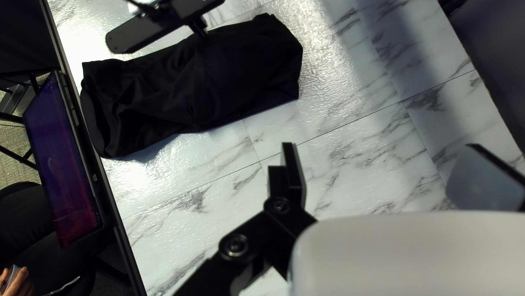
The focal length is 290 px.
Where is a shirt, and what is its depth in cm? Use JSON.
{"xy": [192, 88], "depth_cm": 57.3}
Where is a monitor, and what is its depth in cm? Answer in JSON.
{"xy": [62, 164], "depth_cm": 61.5}
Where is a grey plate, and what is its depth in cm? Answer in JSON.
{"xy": [481, 181], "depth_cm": 12.8}
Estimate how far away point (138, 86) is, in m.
0.588
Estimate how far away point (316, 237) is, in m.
0.075
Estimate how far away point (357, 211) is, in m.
0.553
